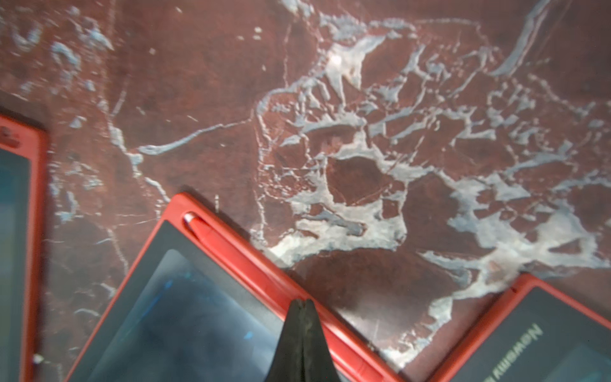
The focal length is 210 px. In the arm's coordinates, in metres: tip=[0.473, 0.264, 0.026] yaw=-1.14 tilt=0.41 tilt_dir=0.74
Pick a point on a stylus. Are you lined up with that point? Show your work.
Stylus: at (231, 251)
Where the gripper would land: (303, 299)
Gap right in the image: about -0.035 m
Gap up in the image: about 0.022 m
Image right, in the arm's axes = (cos(yaw), sin(yaw)) = (cos(-1.14), sin(-1.14)) = (0.418, -0.909)
Image up, in the arm's axes = (-sin(yaw), cos(yaw)) = (0.909, 0.418)
Move = gap right * image right + gap up * image up = -0.035 * (0.418, -0.909) + 0.022 * (0.909, 0.418) = (0.005, 0.041) m
Target = tip + move = (0.473, 0.264) + (0.005, 0.041) = (0.478, 0.305) m
Distance to move = sqrt(0.005^2 + 0.041^2) = 0.041 m
Lined up (within 0.02 m)? 0.041 >= 0.02, so no
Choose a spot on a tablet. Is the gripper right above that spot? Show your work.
Tablet: at (185, 314)
Where the gripper would land: (303, 299)
Gap right in the image: about -0.062 m
Gap up in the image: about -0.012 m
Image right, in the arm's axes = (cos(yaw), sin(yaw)) = (cos(-1.14), sin(-1.14)) = (0.418, -0.909)
Image up, in the arm's axes = (-sin(yaw), cos(yaw)) = (0.909, 0.418)
Move = gap right * image right + gap up * image up = -0.062 * (0.418, -0.909) + (-0.012) * (0.909, 0.418) = (-0.037, 0.051) m
Target = tip + move = (0.473, 0.264) + (-0.037, 0.051) = (0.436, 0.315) m
Distance to move = sqrt((-0.037)^2 + 0.051^2) = 0.063 m
Lined up (within 0.02 m)? 0.063 >= 0.02, so no
